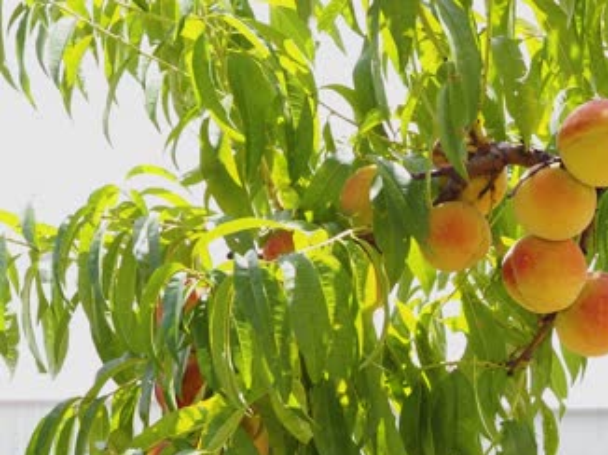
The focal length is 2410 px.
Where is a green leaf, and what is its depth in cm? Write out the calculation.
Position in the image: (258, 310)
Opposite edges: (245, 256), (271, 381)
Size in the image = sqrt((271 - 245)^2 + (381 - 256)^2) = 128 px
Actual size ≈ 9.7 cm
Distance from the camera = focal length * actual size / size in the image = 2410 * 9.7 / 128 = 182.6 cm
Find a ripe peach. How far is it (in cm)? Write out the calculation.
Position in the image: (543, 273)
Opposite edges: (502, 271), (586, 275)
Size in the image = sqrt((586 - 502)^2 + (275 - 271)^2) = 84 px
Actual size ≈ 7.2 cm
Distance from the camera = focal length * actual size / size in the image = 2410 * 7.2 / 84 = 206.6 cm
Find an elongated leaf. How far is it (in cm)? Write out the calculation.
Position in the image: (252, 109)
Opposite edges: (245, 56), (254, 181)
Size in the image = sqrt((254 - 245)^2 + (181 - 56)^2) = 125 px
Actual size ≈ 10.3 cm
Distance from the camera = focal length * actual size / size in the image = 2410 * 10.3 / 125 = 198.6 cm
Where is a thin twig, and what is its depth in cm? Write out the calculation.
Position in the image: (532, 345)
Opposite edges: (510, 375), (554, 314)
Size in the image = sqrt((554 - 510)^2 + (375 - 314)^2) = 75 px
Actual size ≈ 6.8 cm
Distance from the camera = focal length * actual size / size in the image = 2410 * 6.8 / 75 = 218.5 cm
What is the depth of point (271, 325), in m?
1.831
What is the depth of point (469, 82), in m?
1.844
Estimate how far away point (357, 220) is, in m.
2.056
